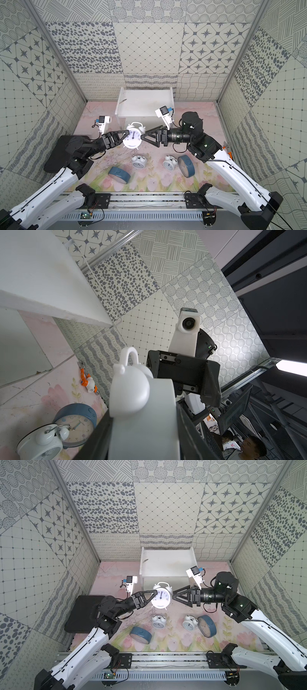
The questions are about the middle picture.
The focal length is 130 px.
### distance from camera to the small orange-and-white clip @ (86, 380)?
62.0 centimetres.

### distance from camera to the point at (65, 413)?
34.9 centimetres.

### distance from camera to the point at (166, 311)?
76.3 centimetres.

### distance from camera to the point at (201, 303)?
76.8 centimetres.

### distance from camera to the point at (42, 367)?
26.0 centimetres.

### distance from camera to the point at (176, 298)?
76.0 centimetres.

